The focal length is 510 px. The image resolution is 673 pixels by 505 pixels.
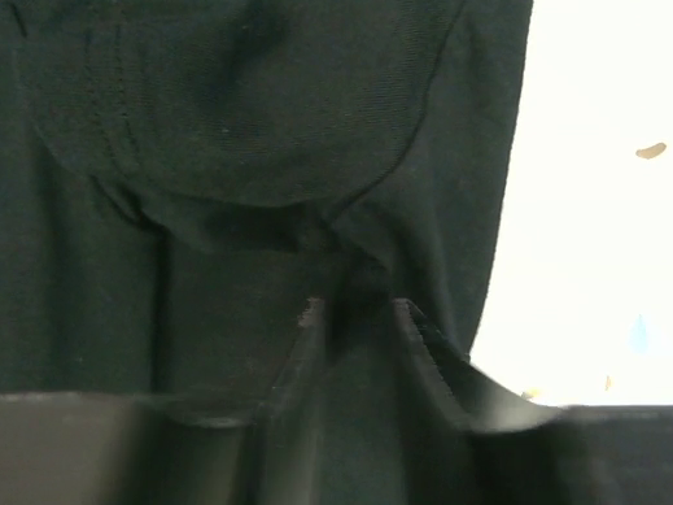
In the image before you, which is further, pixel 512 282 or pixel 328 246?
pixel 512 282

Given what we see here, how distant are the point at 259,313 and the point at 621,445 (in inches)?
5.98

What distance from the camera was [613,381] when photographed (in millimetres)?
212

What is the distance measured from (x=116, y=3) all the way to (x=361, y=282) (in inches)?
4.26

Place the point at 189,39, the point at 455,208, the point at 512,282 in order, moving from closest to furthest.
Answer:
the point at 189,39, the point at 455,208, the point at 512,282

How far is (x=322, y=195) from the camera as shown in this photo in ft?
0.515

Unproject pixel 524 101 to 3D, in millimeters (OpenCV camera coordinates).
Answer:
(63, -50, 166)

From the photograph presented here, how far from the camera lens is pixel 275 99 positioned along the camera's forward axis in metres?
0.151

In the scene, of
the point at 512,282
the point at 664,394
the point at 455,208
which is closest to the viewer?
the point at 455,208

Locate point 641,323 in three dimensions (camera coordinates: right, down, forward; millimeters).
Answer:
(126, 30, 205)

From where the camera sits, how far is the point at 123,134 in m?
0.146

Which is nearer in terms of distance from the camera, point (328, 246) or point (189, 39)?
point (189, 39)

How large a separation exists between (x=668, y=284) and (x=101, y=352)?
0.216 meters

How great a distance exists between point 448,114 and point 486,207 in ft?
0.108

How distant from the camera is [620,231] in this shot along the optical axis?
18.9 centimetres

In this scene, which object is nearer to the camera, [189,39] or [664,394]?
[189,39]

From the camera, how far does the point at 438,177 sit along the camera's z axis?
0.161 meters

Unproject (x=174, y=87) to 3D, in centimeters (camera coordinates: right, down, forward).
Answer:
(-4.6, -4.7, 14.6)

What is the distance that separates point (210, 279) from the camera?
171 millimetres

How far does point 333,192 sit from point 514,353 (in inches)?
3.98

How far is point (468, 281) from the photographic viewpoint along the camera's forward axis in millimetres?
173

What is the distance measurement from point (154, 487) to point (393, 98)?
0.451ft

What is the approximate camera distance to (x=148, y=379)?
177mm
